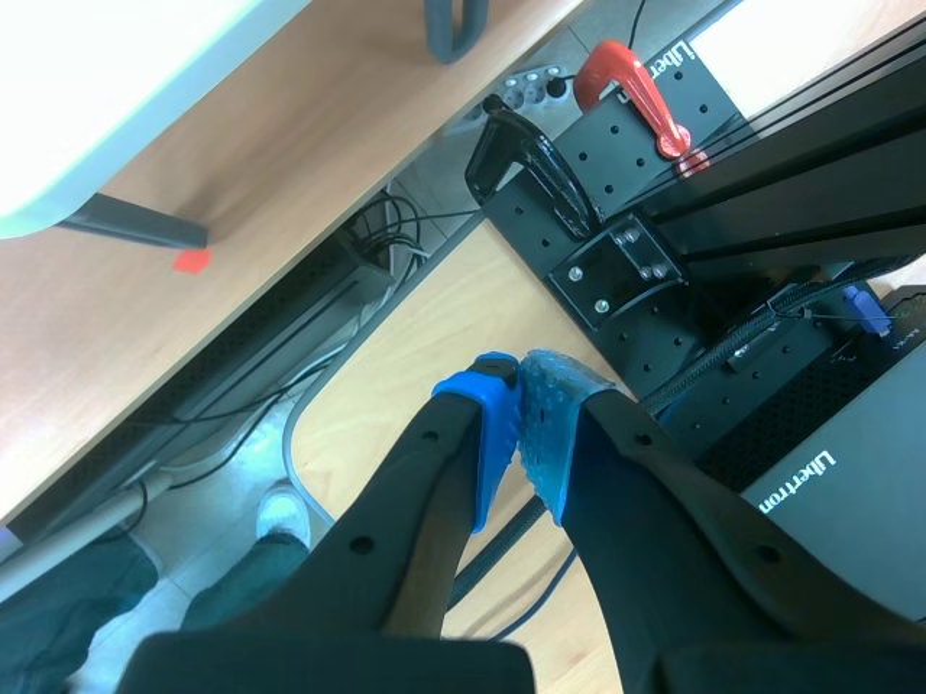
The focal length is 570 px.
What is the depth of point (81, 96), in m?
0.200
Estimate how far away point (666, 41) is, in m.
1.115
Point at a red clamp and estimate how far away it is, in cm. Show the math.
Location: (633, 90)
Edge pixels: (583, 64), (689, 135)
Span in the image = √((689 - 583)² + (135 - 64)²) = 128 px
Real span ≈ 9.7 cm
Depth = focal length × real span / span in the image = 570 × 9.7 / 128 = 43.2 cm
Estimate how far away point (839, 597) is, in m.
0.060
